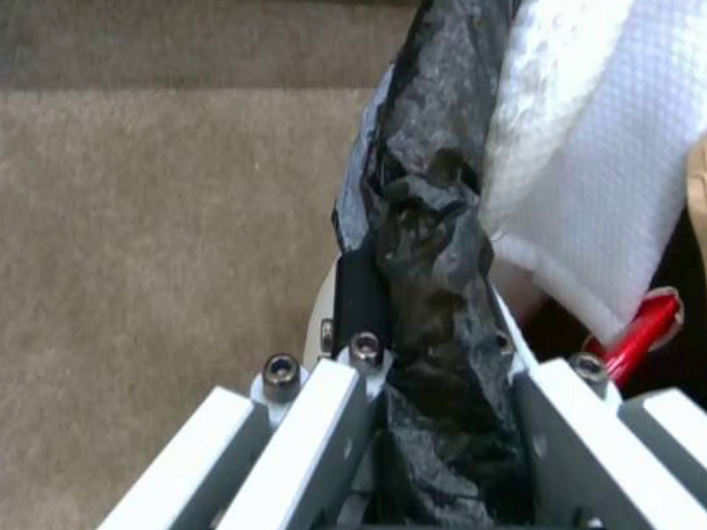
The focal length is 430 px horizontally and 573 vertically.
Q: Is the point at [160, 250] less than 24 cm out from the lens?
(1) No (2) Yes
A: 1
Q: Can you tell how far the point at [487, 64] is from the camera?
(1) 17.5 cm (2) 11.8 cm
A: 2
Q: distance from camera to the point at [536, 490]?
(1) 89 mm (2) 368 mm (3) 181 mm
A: 1
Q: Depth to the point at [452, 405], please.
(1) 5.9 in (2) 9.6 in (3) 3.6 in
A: 3
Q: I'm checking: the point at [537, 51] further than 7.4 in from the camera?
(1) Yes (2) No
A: 2
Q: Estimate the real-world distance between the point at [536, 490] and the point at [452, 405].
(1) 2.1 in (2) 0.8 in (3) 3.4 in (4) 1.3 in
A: 2
